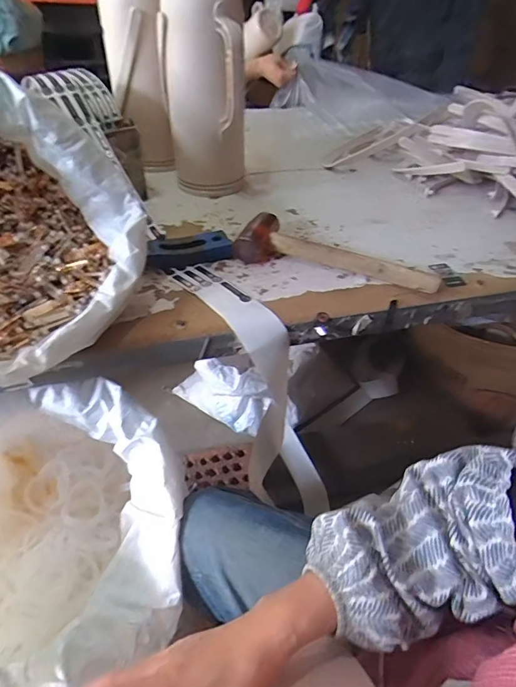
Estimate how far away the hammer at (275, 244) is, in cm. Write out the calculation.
Edges: (234, 245), (440, 278)
Real span across the view ≈ 30.0 cm
Span in pixels = √((440 - 234)² + (278 - 245)²) = 209 px
Focal length ≈ 420 px
Depth = focal length × real span / span in pixels = 420 × 30.0 / 209 = 60.3 cm
